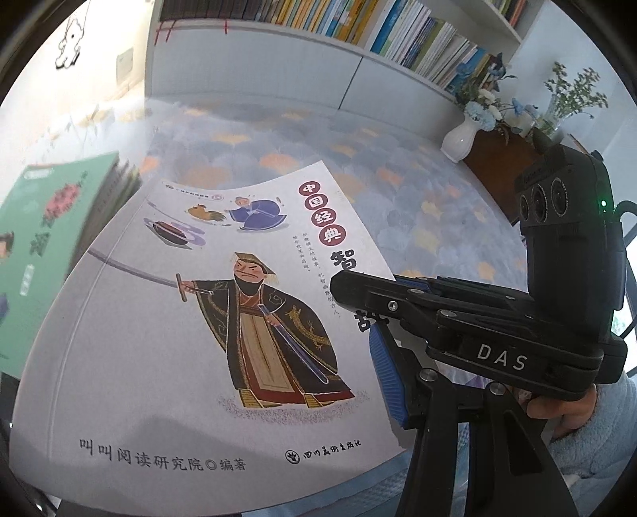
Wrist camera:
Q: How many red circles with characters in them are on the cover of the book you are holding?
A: Four red circles.
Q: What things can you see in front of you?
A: I can see a white illustrated book held by a black gripper, a green book, a shelf of books, vases with flowers and leaves, and part of a person's arm.
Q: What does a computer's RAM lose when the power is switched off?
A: Its stored data.
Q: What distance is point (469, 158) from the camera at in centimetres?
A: Roughly 68.3 centimetres.
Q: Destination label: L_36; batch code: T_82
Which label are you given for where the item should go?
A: The item should go to L_36.
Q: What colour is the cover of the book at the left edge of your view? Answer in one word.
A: Green
